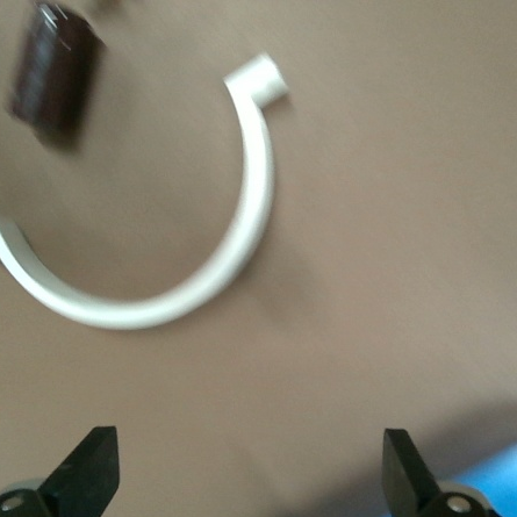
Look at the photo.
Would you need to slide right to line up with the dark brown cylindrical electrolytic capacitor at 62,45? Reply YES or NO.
NO

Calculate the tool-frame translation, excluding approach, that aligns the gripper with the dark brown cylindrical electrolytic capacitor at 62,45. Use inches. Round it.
left by 4 in, up by 7 in

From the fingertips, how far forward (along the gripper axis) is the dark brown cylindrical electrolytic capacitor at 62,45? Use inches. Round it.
3 in

